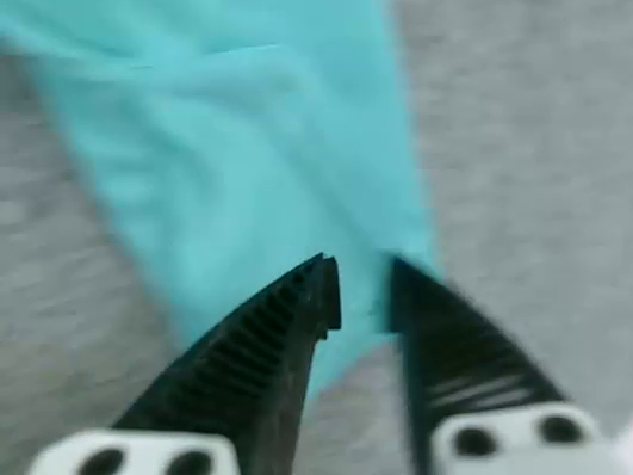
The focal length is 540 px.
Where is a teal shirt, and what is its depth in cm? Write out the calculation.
Location: (240, 141)
Opposite edges: (79, 165), (406, 99)
Size in the image = sqrt((406 - 79)^2 + (165 - 99)^2) = 334 px
Actual size ≈ 12.1 cm
Distance from the camera = focal length * actual size / size in the image = 540 * 12.1 / 334 = 19.6 cm
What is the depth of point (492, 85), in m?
0.253
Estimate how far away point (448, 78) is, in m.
0.235
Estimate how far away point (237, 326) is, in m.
0.101
